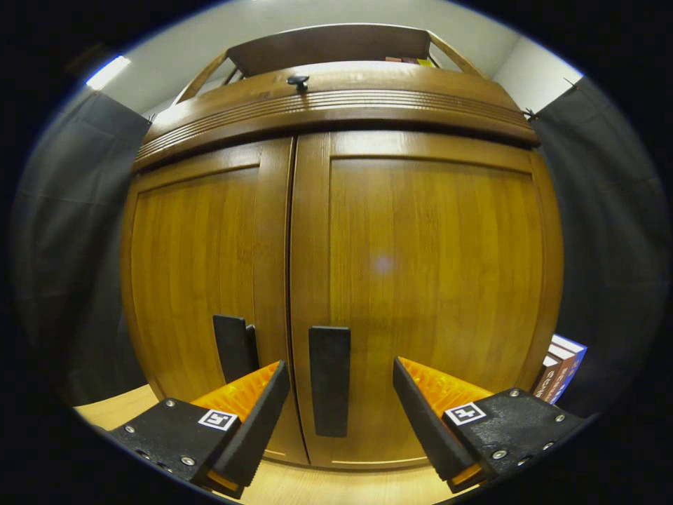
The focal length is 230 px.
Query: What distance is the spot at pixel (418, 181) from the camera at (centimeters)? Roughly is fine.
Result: 18cm
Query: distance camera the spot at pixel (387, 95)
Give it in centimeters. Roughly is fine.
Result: 18cm
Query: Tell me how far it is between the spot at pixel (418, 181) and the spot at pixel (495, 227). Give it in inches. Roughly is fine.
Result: 4in
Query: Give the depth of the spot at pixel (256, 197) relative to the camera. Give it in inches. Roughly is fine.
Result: 8in
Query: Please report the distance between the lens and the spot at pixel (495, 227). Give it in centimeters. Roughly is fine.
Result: 17cm
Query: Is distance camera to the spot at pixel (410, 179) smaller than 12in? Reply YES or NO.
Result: YES
